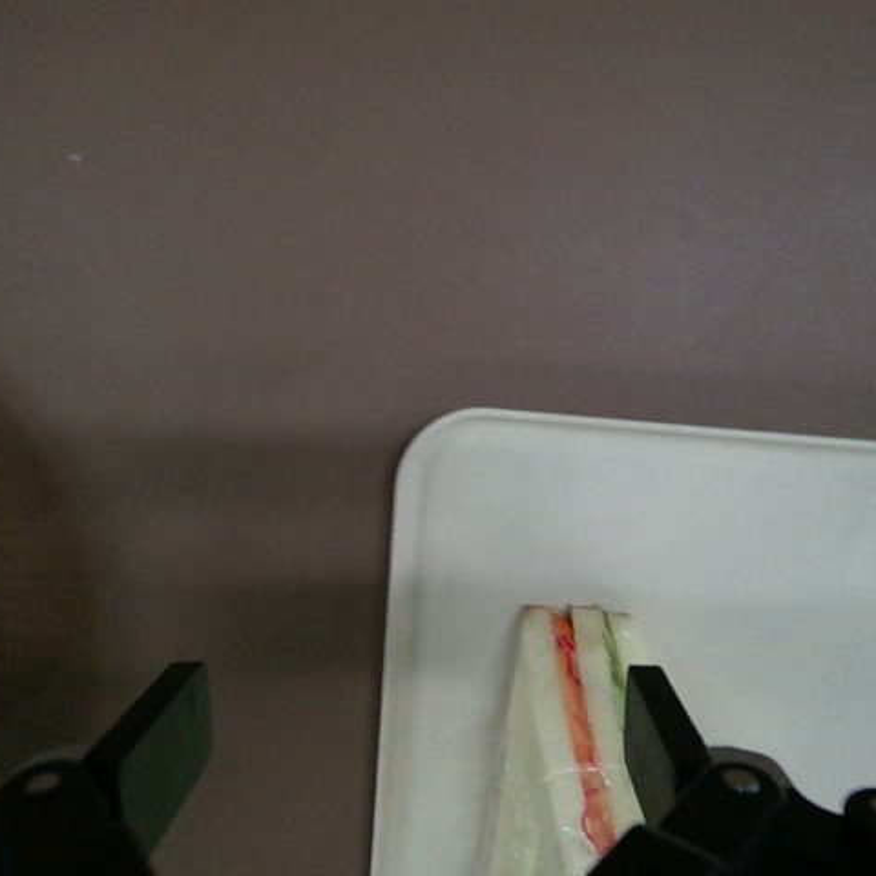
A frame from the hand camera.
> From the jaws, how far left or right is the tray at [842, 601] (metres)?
0.168 meters to the right
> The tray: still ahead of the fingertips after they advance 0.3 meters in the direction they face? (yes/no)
no
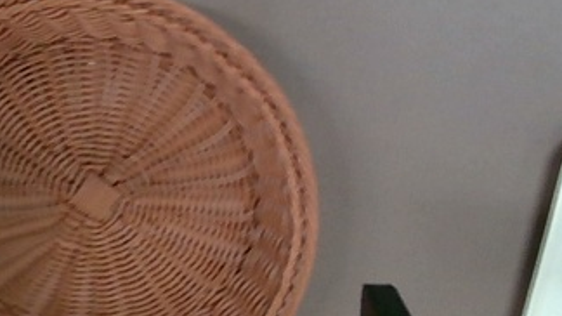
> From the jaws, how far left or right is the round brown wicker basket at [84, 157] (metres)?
0.077 meters to the left
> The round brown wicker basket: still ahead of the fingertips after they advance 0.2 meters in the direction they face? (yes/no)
yes
